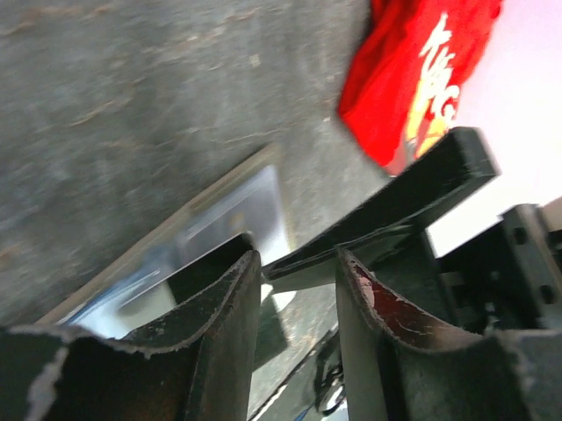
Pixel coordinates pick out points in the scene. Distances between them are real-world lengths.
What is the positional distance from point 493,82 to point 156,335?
620mm

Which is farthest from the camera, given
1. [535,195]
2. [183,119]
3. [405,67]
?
[535,195]

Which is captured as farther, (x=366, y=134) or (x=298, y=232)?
(x=366, y=134)

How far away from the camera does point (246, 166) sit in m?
0.177

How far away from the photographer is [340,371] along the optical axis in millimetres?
366

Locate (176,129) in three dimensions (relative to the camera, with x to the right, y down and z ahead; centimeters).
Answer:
(-3.7, -2.9, 13.9)

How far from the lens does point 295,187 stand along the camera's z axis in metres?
0.223

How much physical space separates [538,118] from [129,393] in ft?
2.088

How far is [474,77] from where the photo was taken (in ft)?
1.828

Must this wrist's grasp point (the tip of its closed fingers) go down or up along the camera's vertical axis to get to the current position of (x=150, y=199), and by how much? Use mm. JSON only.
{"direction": "up", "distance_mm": 23}

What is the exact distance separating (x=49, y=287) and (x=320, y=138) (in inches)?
6.41

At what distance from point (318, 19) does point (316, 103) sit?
0.142 ft

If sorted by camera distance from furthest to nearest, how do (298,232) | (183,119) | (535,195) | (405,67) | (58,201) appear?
(535,195)
(405,67)
(298,232)
(183,119)
(58,201)

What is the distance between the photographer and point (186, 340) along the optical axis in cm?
6.7

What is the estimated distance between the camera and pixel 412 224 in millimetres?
142

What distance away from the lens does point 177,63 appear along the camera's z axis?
0.132m

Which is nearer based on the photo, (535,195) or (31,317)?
(31,317)

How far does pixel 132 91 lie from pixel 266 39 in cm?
7.1

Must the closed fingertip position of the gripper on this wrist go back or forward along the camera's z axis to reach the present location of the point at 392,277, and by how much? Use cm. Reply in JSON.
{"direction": "forward", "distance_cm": 2.2}

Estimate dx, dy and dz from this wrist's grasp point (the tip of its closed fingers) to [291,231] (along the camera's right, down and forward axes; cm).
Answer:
(0.1, -0.6, 8.5)

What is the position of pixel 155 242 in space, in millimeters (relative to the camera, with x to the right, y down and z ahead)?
(-46, 12, 142)

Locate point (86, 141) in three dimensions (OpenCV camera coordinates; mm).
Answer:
(-57, -20, 113)

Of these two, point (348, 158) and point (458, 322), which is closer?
point (458, 322)

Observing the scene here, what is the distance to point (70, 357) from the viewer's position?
0.034 m

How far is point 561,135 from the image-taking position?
20.18 inches

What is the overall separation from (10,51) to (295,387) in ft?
0.961

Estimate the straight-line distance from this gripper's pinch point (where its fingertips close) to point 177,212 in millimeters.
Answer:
50
